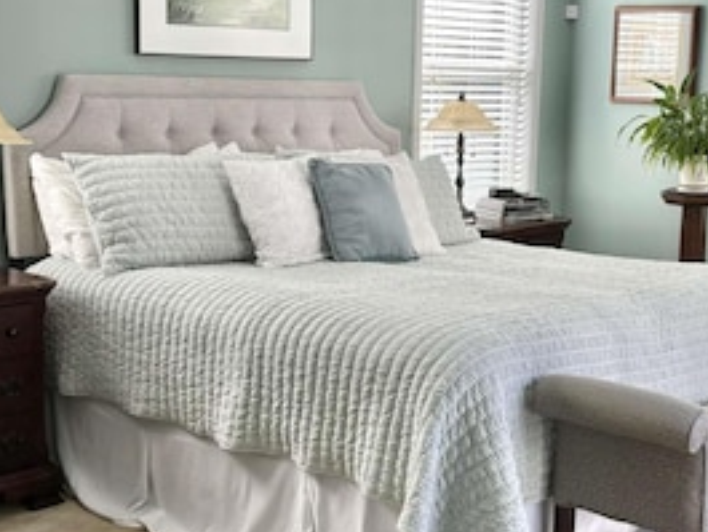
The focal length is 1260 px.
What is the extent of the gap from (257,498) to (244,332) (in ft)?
1.67

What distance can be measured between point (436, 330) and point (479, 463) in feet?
1.28

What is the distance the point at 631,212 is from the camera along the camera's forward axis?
6.89 metres

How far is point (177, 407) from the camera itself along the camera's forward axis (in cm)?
399

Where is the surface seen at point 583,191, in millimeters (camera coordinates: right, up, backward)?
(1311, 427, -7096)

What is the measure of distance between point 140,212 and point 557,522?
5.99 feet

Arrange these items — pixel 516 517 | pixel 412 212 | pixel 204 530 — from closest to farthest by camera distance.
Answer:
pixel 516 517, pixel 204 530, pixel 412 212

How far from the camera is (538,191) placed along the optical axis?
277 inches

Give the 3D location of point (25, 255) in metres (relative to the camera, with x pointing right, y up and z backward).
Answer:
(-1.20, 0.04, -4.74)

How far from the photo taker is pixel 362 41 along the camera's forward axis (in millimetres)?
5934

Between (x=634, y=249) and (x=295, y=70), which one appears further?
(x=634, y=249)

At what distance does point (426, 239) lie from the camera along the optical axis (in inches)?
193

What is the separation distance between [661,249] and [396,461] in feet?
12.4

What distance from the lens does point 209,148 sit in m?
5.05

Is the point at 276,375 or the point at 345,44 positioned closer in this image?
the point at 276,375

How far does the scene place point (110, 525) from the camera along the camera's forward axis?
4.24m

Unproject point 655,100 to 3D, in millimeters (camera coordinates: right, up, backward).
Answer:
(1571, 862, -6454)

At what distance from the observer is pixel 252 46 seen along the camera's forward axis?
17.9 feet

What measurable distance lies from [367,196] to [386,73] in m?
1.52

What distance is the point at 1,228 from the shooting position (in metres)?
4.73

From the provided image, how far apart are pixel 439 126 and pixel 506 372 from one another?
265cm

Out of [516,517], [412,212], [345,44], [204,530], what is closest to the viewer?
[516,517]

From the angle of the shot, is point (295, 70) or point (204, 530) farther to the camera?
point (295, 70)
